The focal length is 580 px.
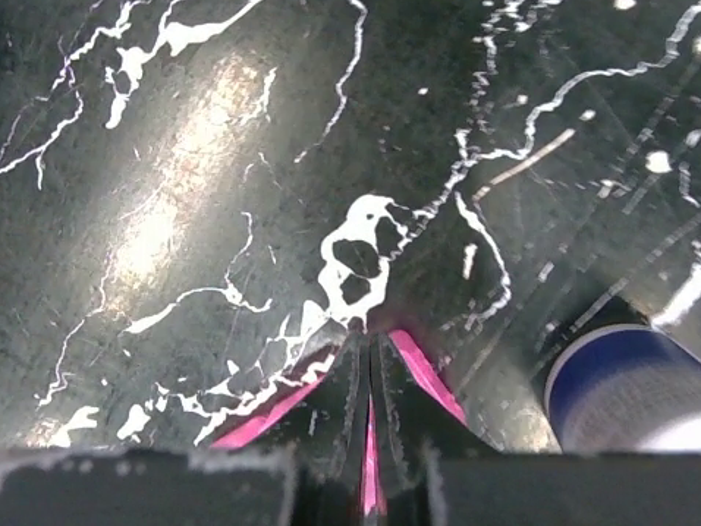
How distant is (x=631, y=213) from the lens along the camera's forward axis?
173mm

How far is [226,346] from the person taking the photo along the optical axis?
7.73 inches

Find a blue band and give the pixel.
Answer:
(607, 356)

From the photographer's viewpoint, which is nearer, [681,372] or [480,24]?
[681,372]

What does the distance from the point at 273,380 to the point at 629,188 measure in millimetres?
131

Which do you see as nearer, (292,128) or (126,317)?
(292,128)

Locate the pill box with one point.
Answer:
[427, 375]

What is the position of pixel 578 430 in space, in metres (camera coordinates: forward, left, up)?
(0.154, -0.062, -0.045)

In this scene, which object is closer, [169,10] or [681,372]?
[681,372]

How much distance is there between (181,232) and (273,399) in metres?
0.065

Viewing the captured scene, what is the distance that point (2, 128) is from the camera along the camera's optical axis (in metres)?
0.186

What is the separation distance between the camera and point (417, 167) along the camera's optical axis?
6.94 inches

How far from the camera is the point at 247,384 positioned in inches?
7.84

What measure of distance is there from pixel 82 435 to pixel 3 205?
0.277ft

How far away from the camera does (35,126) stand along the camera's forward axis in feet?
0.606

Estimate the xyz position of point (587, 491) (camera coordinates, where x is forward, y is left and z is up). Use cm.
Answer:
(4.2, -1.8, -1.7)

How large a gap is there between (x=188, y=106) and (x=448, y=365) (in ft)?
0.385

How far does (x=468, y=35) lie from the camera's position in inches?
6.53

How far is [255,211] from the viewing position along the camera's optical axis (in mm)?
184
